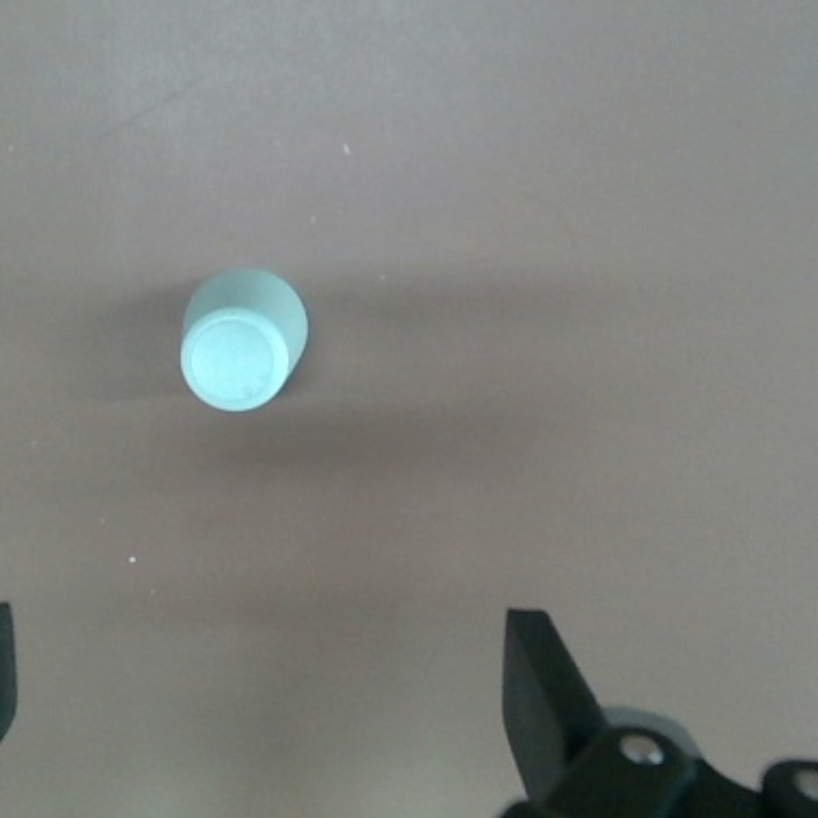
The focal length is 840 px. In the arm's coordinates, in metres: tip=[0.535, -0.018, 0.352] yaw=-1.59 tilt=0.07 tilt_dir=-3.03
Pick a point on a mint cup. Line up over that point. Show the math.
Mint cup: at (242, 345)
Going straight down, the gripper lands at: (294, 335)
Offset right in the image ≈ -0.026 m
Offset up in the image ≈ 0.000 m
Image right, in the arm's axes = (cos(yaw), sin(yaw)) = (cos(-1.59), sin(-1.59)) = (-0.019, -1.000)
Image up, in the arm's axes = (-sin(yaw), cos(yaw)) = (1.000, -0.019)
Move = offset right × image right + offset up × image up = -0.026 × (-0.019, -1.000) + 0.000 × (1.000, -0.019) = (0.000, 0.026) m
New position = tip + move = (0.535, -0.018) + (0.000, 0.026) = (0.535, 0.008) m
Distance to move = √(0.000² + 0.026²) = 0.026 m
Lined up before moving (within 0.02 m)? 0.026 ≥ 0.02, so no
